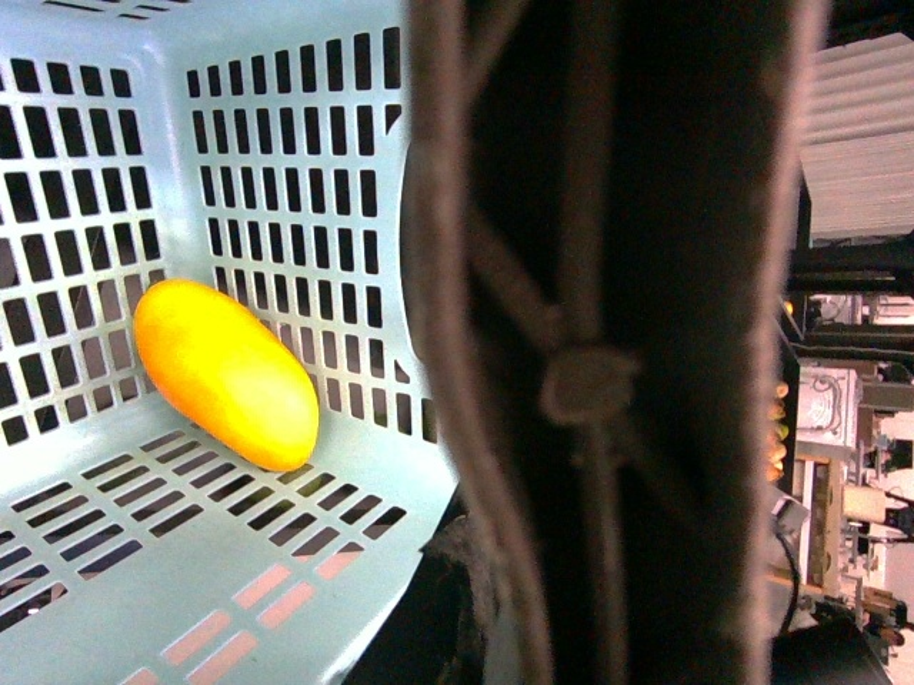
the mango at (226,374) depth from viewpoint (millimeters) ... 273
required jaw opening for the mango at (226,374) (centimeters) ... 5.9
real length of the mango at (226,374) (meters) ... 0.121
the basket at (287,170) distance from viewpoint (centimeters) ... 28.0
